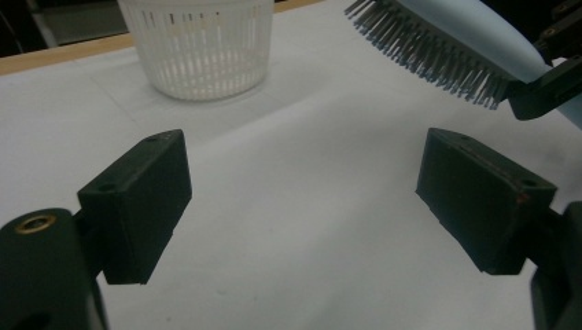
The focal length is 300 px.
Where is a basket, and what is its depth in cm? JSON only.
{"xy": [201, 37], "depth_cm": 24.3}
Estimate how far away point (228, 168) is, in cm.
22.7
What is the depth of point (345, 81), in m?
0.345
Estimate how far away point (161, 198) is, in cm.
8.3
